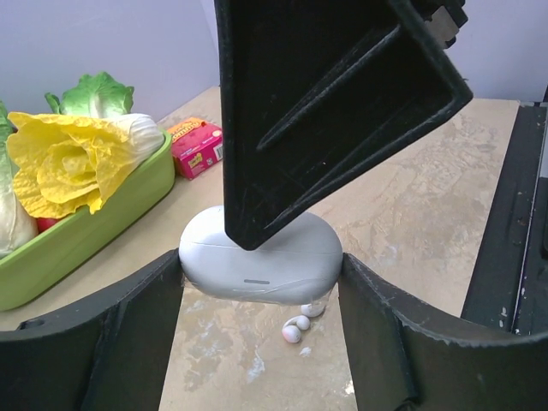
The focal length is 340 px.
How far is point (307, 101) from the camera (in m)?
0.088
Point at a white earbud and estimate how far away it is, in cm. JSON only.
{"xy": [300, 323], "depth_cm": 31.2}
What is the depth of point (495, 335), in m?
0.067
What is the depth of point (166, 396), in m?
0.294
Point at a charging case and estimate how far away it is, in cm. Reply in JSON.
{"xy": [294, 269], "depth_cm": 12.8}
